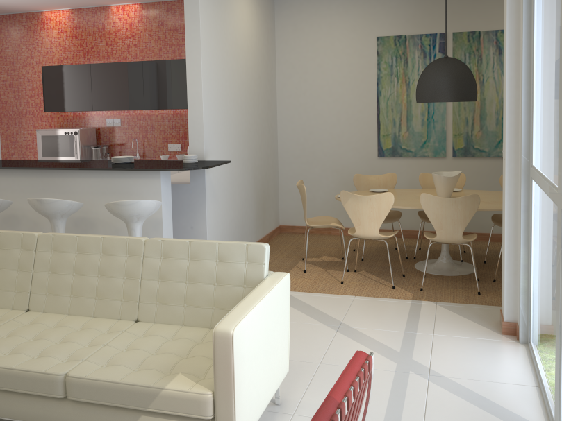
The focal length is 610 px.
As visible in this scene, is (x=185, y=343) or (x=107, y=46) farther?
(x=107, y=46)

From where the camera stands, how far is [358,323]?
493 centimetres

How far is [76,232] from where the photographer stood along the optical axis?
219 inches

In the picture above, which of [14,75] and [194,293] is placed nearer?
[194,293]

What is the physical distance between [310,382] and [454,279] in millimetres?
2642

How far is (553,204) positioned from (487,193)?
336 cm

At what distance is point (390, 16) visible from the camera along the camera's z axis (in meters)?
7.46

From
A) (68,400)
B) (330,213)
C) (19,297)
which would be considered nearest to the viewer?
(68,400)

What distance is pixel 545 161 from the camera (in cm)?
359

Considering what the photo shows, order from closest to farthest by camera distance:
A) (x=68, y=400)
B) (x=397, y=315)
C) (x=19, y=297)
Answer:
(x=68, y=400) → (x=19, y=297) → (x=397, y=315)

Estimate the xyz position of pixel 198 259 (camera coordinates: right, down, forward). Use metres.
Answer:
(-0.49, 0.29, 3.68)

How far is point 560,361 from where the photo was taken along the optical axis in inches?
123

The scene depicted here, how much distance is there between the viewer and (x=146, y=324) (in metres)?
3.68

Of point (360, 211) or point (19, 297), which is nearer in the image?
point (19, 297)

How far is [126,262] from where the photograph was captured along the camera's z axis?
3802 mm

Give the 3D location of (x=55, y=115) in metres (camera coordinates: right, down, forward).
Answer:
(-3.37, -1.42, 9.01)

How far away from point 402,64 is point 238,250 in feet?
15.5

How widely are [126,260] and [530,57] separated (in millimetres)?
2982

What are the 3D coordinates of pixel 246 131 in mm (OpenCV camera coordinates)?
(-393, -895, 6900)

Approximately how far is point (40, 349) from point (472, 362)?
8.86 ft

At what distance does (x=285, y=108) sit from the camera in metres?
8.02

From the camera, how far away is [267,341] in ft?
10.8

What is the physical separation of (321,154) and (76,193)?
350cm
